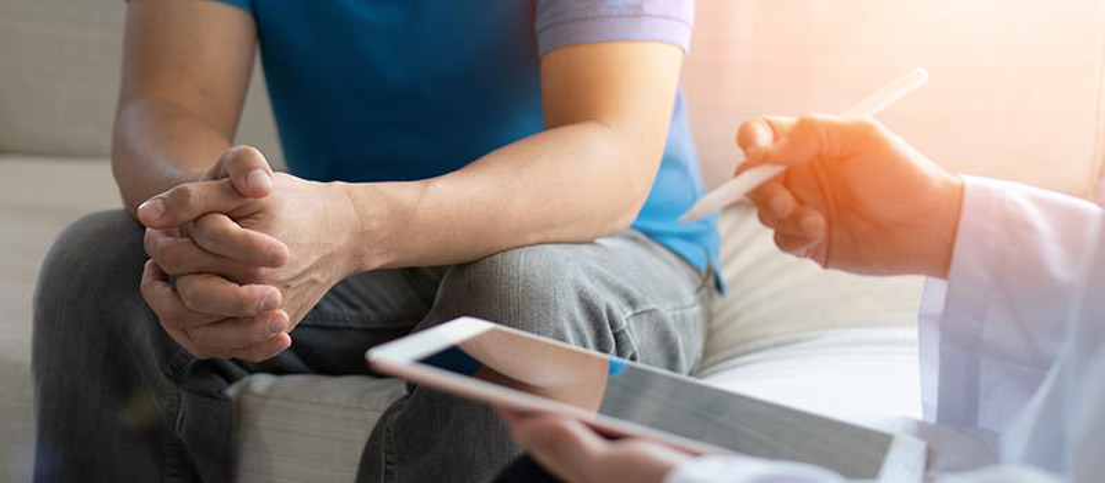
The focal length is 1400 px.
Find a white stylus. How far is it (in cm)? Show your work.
Location: (771, 170)
Edge pixels: (680, 220), (926, 71)
Size in the image = √((926 − 680)² + (220 − 71)²) = 288 px
Physical size ≈ 15.5 cm
Depth = focal length × physical size ÷ size in the image = 1400 × 15.5 ÷ 288 = 75.3 cm
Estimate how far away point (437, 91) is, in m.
0.926
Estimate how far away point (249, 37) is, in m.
0.955
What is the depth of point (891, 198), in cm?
73.9
